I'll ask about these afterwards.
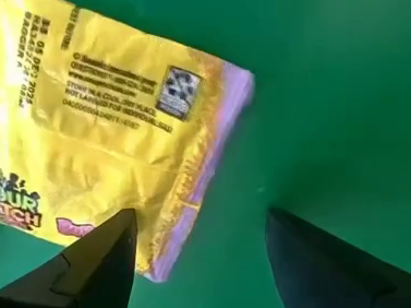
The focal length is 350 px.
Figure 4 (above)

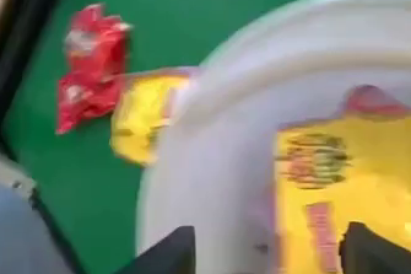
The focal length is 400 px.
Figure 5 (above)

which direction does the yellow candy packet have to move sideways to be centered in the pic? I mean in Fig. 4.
right
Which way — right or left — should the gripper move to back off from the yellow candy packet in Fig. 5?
right
